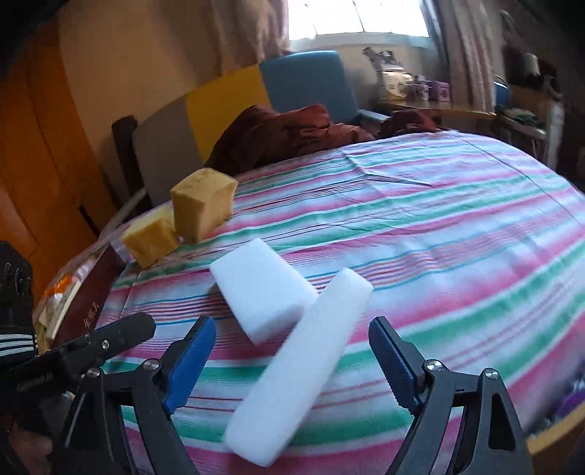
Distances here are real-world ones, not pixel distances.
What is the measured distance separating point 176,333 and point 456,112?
1.062 metres

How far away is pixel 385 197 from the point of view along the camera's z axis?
0.258m

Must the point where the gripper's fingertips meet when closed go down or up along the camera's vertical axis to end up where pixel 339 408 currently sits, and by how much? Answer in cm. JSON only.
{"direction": "down", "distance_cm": 5.0}

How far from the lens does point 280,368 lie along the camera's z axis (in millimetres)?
100

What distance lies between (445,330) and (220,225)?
0.290 metres

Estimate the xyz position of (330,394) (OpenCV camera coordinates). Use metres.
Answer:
(0.023, 0.081, 0.112)

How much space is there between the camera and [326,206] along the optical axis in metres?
0.275

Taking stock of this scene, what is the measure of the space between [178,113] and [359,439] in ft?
3.835

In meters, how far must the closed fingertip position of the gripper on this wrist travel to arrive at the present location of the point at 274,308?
0.025

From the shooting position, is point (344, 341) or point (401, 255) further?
point (401, 255)

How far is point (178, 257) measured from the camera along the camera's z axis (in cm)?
26.8

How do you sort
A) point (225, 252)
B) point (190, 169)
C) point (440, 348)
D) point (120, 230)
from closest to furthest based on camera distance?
1. point (440, 348)
2. point (225, 252)
3. point (120, 230)
4. point (190, 169)

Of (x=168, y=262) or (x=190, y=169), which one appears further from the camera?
(x=190, y=169)

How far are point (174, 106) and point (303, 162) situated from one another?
84.6 centimetres

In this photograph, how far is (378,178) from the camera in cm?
29.9

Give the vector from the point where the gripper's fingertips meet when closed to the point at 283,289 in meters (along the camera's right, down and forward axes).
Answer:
(-0.007, -0.013, 0.032)

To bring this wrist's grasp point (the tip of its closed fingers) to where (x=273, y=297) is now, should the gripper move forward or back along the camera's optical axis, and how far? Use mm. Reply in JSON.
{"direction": "forward", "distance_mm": 28}

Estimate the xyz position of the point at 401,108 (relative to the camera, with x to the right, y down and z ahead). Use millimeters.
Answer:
(462, -625, 712)

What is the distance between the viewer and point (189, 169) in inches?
35.53

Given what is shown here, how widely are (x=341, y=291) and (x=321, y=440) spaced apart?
0.296 feet

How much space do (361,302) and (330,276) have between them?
57 millimetres

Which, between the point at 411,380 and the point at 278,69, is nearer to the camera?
the point at 411,380

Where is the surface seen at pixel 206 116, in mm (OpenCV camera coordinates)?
(-375, -611, 793)

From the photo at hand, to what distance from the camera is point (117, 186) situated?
3.749ft

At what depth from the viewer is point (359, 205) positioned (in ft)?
0.849

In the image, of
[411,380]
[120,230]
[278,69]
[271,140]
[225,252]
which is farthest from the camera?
[278,69]

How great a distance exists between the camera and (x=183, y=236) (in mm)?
279
